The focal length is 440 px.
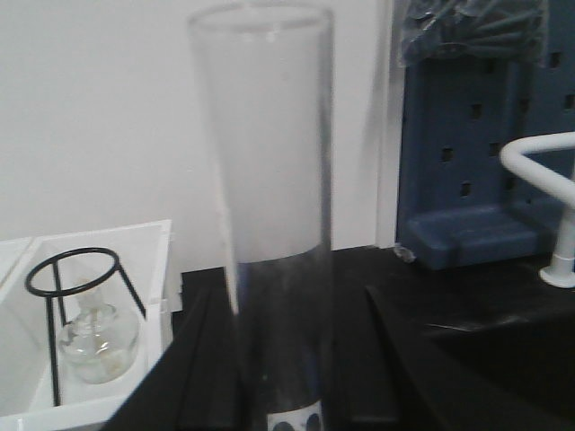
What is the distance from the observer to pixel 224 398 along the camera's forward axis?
7.6cm

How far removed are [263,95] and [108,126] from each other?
1.725 feet

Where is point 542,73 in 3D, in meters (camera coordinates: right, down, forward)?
(0.331, -0.169, 0.578)

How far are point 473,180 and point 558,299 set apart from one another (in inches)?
7.29

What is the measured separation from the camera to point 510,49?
1.639ft

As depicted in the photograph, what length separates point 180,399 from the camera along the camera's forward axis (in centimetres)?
7.4

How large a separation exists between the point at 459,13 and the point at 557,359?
1.342ft

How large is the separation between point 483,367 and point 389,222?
0.229m

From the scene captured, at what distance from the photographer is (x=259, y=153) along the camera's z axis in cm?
8.1

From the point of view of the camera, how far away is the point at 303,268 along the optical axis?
0.293ft

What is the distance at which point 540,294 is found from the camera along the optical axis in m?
0.543

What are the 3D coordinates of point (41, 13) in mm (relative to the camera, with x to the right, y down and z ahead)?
(-271, -211, 494)

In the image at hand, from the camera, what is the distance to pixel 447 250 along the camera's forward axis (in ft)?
1.854

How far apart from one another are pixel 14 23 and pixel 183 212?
290 millimetres

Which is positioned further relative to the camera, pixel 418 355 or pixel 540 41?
pixel 540 41

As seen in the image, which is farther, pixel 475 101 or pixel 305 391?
pixel 475 101

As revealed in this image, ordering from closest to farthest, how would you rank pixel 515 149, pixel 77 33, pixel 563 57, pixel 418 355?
pixel 418 355 → pixel 515 149 → pixel 77 33 → pixel 563 57

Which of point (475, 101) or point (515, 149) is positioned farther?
point (475, 101)

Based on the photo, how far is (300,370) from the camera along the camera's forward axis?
94 millimetres

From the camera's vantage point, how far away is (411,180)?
0.615 metres

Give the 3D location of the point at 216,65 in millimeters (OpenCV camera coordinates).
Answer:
(-12, -24, 76)

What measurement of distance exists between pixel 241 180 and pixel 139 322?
43.0 centimetres

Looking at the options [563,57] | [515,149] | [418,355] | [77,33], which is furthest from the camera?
[563,57]
